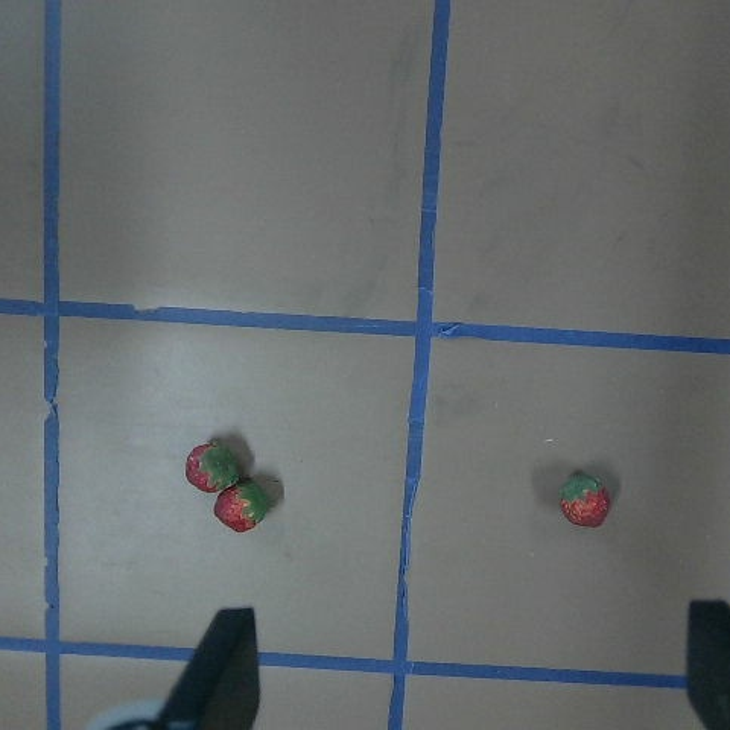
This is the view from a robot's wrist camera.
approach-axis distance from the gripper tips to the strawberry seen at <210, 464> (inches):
11.2
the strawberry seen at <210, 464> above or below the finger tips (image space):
above
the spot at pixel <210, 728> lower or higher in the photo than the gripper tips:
lower
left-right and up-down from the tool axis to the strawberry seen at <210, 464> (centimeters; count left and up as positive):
(14.4, -3.4)
